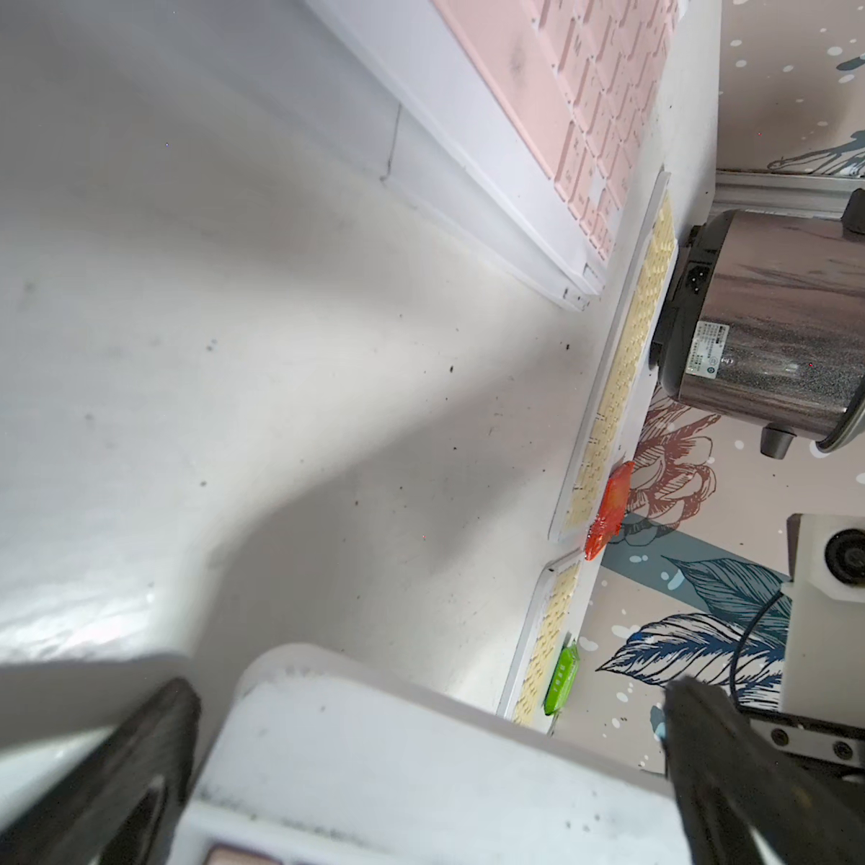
For the jaws to point directly at the pink-keyed keyboard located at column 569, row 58, the camera frame direction is up.
To center on the pink-keyed keyboard, the arm must translate right.
The distance between the lens and the pink-keyed keyboard is 13 cm.
